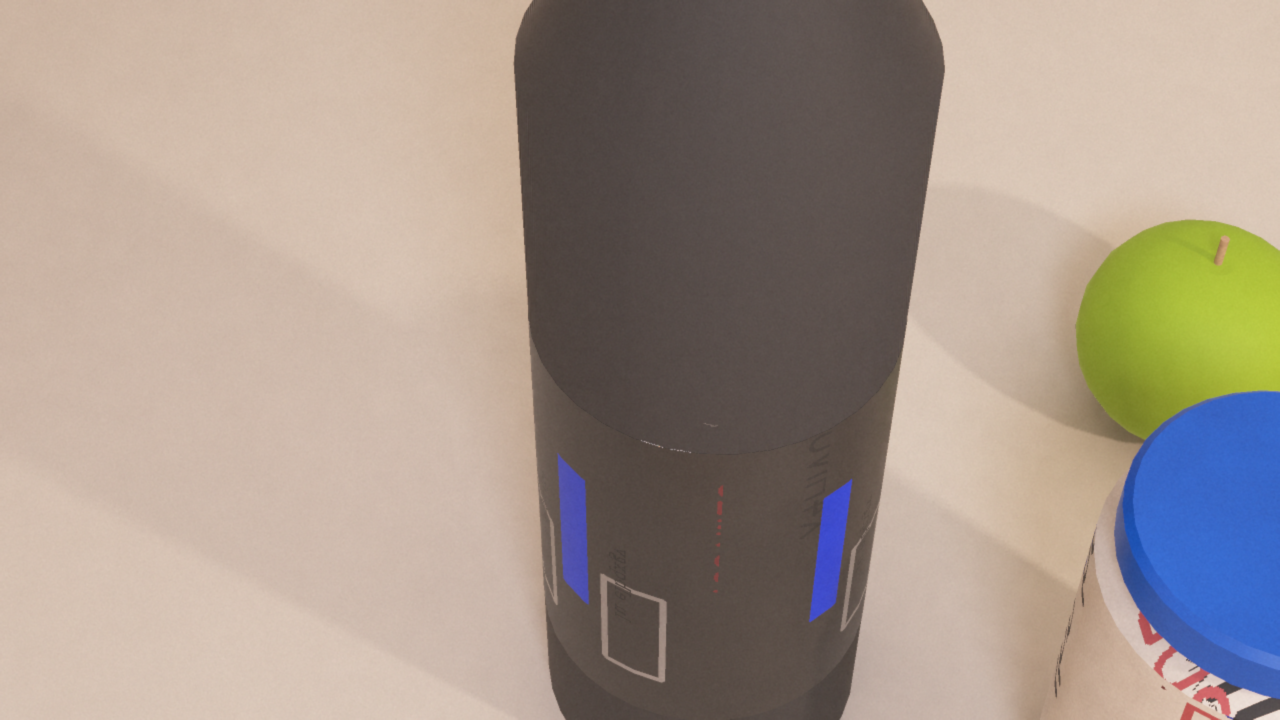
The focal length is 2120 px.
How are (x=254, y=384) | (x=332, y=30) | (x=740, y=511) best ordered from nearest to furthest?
(x=740, y=511)
(x=254, y=384)
(x=332, y=30)

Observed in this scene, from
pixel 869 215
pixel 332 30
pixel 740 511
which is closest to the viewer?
pixel 869 215

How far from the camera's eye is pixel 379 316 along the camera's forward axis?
69.4cm

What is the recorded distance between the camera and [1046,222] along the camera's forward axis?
2.368 ft

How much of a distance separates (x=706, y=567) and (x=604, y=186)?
122 millimetres

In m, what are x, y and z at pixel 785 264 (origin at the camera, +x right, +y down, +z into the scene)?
(0.029, -0.019, 0.418)

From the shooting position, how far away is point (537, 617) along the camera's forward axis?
620mm

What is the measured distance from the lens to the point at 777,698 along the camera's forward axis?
55.1 cm

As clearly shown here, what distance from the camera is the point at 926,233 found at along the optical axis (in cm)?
71.8

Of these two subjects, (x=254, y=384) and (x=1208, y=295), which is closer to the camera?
(x=1208, y=295)

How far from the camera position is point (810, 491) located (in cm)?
48.4

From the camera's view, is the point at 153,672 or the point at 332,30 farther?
the point at 332,30

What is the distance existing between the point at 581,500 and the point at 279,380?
20.6 cm

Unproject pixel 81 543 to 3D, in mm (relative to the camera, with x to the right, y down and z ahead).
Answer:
(-168, 55, 636)

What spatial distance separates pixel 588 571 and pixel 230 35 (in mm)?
341

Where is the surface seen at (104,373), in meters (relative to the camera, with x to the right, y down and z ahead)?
(-0.172, 0.004, 0.678)

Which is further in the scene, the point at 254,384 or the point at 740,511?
the point at 254,384

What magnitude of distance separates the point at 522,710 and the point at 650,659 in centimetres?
7.8

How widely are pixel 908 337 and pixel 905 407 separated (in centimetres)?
2.9

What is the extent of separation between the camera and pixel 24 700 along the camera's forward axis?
60.2 cm

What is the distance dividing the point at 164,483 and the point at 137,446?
18 mm

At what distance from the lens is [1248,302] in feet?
2.02

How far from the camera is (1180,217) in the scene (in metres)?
0.72
